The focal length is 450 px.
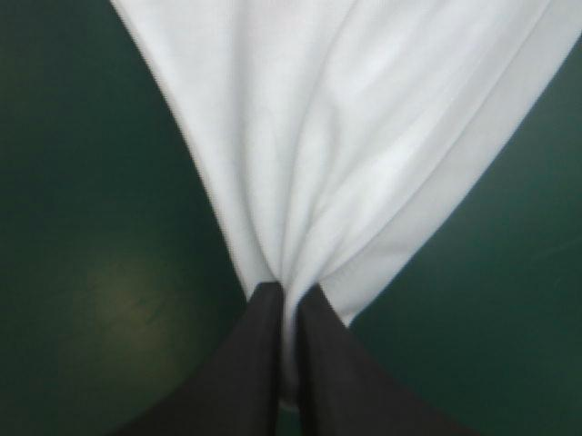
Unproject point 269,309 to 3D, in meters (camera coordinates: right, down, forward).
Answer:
(-0.004, 0.025, 0.099)

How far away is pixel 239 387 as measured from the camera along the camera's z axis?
7.1 centimetres

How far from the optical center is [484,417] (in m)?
0.19

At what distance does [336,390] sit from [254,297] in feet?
0.13

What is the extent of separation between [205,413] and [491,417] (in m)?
0.17

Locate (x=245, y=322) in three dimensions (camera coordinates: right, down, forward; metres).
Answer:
(-0.009, 0.026, 0.093)

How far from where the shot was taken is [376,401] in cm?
6.7

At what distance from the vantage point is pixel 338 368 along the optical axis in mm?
77

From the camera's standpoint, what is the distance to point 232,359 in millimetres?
80

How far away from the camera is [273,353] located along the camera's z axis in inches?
3.57

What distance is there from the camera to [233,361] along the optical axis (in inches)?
3.11

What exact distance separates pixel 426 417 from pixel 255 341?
0.04 meters

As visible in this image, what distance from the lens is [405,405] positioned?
6.6cm

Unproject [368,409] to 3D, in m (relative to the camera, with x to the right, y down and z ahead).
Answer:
(0.012, 0.030, 0.064)

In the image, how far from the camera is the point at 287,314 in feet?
0.37
